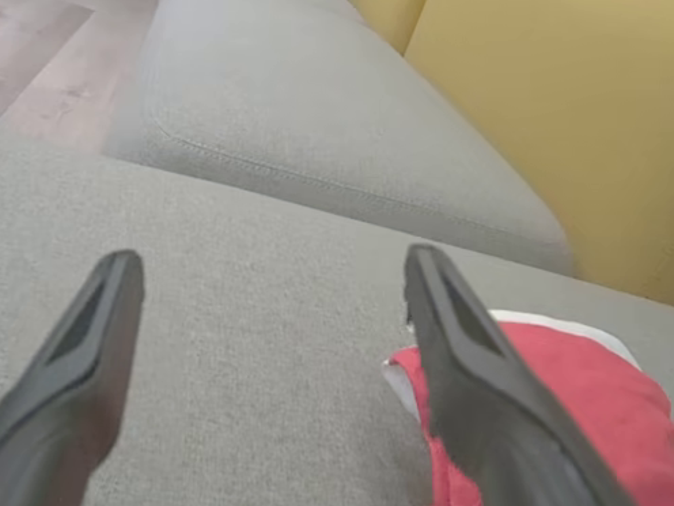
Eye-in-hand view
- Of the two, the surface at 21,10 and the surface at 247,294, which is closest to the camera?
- the surface at 247,294
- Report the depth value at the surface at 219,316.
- 34.8 centimetres
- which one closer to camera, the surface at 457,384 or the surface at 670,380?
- the surface at 457,384
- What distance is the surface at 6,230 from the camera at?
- 34.7 centimetres
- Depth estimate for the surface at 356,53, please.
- 124.1 centimetres
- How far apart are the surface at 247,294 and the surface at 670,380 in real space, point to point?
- 29.5 centimetres
